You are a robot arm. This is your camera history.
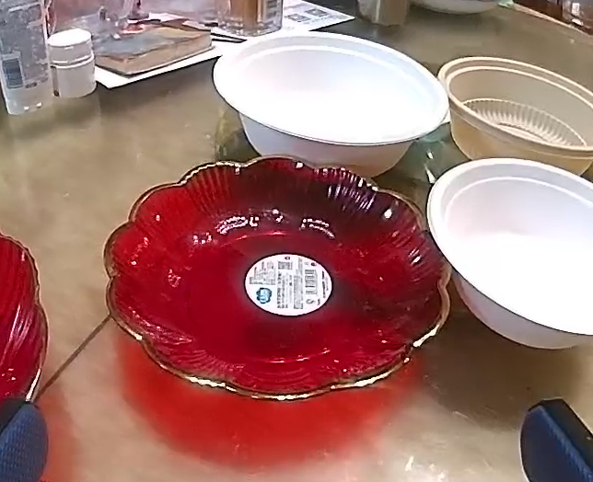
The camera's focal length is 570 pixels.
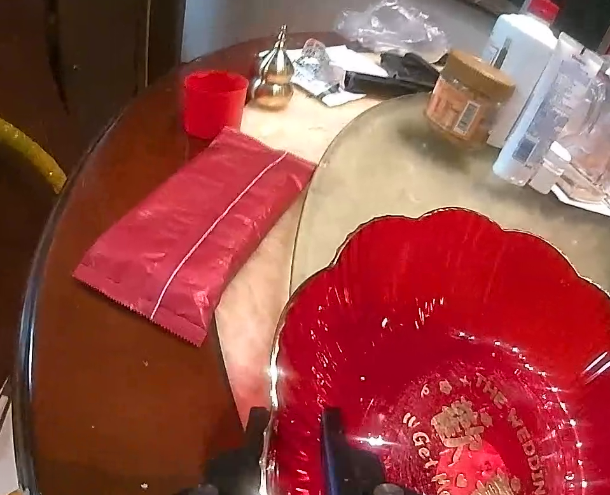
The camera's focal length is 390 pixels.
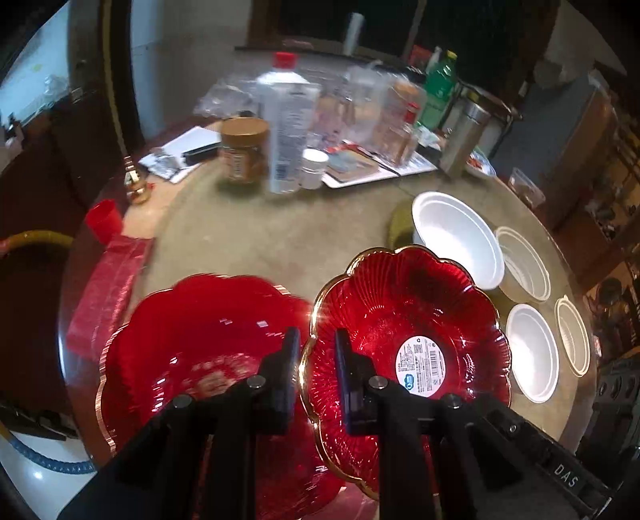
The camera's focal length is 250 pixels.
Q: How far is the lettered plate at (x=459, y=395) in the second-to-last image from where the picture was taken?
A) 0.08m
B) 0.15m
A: B
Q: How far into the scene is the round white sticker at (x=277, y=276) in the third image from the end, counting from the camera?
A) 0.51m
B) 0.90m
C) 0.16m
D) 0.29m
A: D
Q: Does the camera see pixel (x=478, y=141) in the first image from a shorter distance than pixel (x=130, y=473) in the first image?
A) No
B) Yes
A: A
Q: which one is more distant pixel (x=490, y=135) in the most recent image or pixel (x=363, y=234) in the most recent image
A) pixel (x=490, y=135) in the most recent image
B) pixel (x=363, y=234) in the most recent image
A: A
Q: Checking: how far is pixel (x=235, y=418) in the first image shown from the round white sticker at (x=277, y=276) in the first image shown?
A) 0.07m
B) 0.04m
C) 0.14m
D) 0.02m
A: A
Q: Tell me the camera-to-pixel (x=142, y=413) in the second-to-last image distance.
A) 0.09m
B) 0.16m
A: B
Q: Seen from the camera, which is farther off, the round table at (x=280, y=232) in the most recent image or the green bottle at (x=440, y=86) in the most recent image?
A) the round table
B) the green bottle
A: B
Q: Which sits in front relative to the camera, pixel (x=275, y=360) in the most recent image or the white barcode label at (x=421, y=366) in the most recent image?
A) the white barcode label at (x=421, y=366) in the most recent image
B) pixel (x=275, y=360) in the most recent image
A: B
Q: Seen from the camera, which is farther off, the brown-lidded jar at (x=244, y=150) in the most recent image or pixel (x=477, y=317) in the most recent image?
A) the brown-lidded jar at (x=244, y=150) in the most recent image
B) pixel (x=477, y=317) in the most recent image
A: A
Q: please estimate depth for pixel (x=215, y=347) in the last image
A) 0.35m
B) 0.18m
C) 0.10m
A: B
